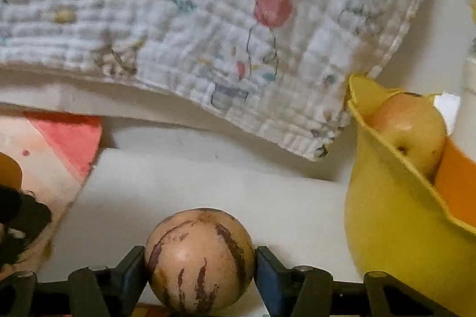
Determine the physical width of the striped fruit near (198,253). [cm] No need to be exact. Just about 4 cm.
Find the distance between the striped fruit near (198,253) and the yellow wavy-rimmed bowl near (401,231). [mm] roughly 94 mm
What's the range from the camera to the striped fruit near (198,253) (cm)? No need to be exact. 12 cm from the camera.
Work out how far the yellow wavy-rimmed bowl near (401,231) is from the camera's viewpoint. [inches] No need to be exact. It's about 5 in away.
